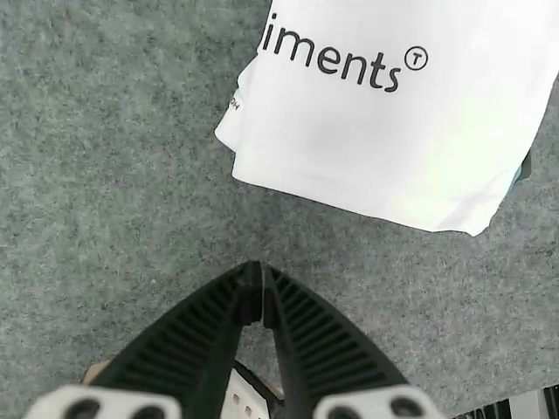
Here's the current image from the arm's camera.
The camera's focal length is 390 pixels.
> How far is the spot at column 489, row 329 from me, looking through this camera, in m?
Approximately 0.272 metres
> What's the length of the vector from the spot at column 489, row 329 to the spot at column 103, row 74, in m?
Approximately 0.294 metres
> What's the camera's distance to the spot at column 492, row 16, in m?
Approximately 0.190 metres
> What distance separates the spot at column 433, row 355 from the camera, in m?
Approximately 0.267 metres
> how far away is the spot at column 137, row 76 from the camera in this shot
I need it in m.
Approximately 0.225 metres
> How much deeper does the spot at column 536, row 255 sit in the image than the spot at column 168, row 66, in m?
Approximately 0.045 metres
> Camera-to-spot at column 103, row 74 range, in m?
Approximately 0.222 metres
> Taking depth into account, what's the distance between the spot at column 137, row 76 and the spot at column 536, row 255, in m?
Approximately 0.281 metres
